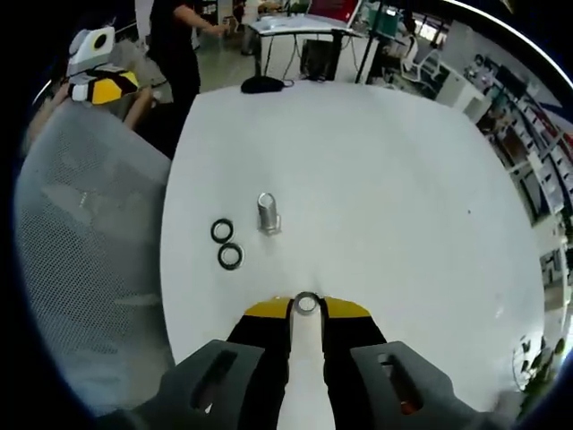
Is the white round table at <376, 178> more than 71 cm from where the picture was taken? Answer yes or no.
No.
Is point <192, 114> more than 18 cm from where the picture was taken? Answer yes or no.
Yes.
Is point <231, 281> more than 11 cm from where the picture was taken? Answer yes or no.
Yes.
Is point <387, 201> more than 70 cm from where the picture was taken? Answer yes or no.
No.
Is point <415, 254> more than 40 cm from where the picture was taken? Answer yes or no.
No.
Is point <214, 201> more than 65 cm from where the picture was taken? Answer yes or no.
No.
